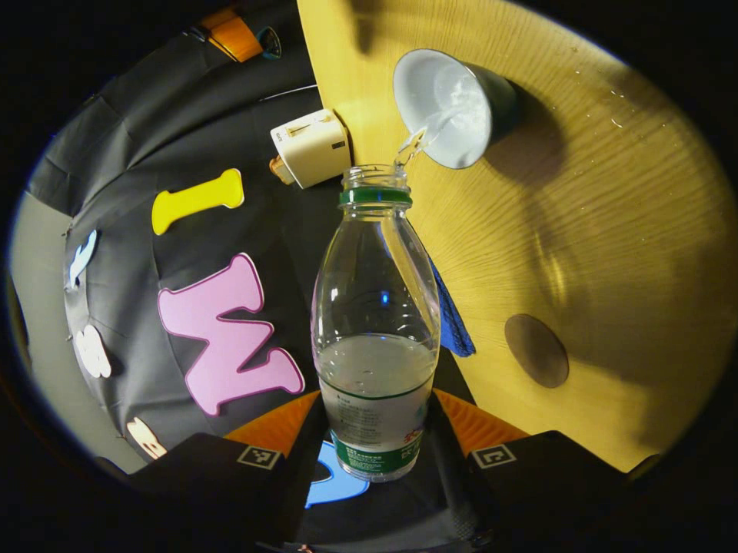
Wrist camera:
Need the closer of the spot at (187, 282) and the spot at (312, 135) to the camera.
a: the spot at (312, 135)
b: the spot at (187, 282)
a: the spot at (312, 135)
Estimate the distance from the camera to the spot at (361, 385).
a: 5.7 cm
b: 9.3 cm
b: 9.3 cm
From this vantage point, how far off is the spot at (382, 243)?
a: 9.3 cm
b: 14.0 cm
a: 9.3 cm
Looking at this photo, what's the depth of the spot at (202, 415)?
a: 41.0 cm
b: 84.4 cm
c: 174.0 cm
a: 41.0 cm
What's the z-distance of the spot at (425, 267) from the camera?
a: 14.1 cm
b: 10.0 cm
b: 10.0 cm
